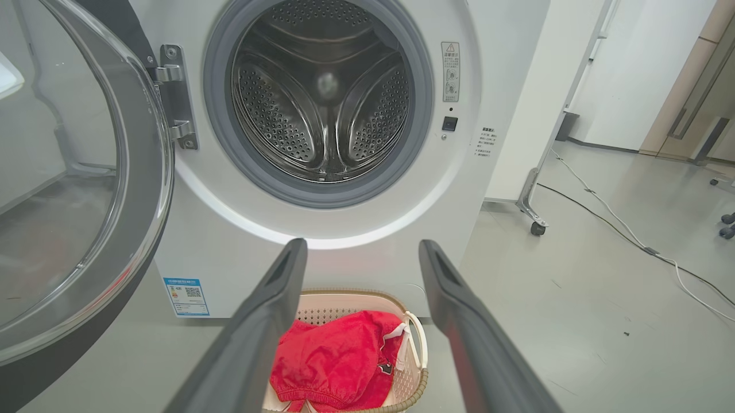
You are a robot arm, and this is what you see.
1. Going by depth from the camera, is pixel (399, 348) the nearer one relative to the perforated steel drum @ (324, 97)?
yes
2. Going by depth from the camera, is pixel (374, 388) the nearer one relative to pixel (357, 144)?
yes
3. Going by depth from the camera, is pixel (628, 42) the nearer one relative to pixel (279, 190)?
no
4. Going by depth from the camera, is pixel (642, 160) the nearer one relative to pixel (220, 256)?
no
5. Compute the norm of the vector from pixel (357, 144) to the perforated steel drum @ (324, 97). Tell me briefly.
Between pixel (357, 144) and the perforated steel drum @ (324, 97), the distance is 14.5 cm.
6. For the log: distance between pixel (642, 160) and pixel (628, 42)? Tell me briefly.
Straight-line distance, pixel (642, 160) to pixel (628, 42): 120.5 cm.
